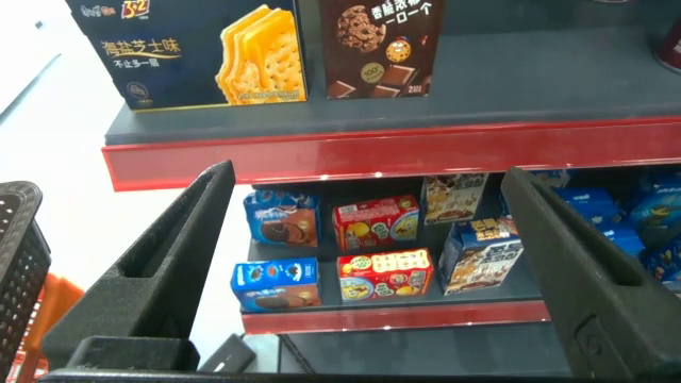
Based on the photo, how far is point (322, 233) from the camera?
0.64m

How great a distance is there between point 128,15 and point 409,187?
481 mm

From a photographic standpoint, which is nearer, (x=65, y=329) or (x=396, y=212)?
(x=65, y=329)

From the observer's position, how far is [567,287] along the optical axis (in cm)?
9.0

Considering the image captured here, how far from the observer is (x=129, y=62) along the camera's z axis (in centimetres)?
25.4

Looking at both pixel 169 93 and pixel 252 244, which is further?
pixel 252 244

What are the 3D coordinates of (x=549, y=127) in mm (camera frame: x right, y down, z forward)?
(167, -55, 276)

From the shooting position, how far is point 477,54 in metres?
0.33

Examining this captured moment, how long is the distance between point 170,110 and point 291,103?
0.10 meters

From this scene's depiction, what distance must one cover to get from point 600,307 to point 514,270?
0.57 metres

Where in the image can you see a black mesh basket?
(16,255)

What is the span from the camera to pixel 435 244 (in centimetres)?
62.9

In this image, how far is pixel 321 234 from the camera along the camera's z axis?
63.9 centimetres

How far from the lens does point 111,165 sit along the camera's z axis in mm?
274

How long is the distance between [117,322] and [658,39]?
1.616 feet

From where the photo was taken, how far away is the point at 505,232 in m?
0.48

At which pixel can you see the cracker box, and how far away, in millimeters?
(202, 53), 253 millimeters

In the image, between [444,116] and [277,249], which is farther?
[277,249]

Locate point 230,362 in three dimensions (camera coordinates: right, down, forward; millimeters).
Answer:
(-303, 460, 954)
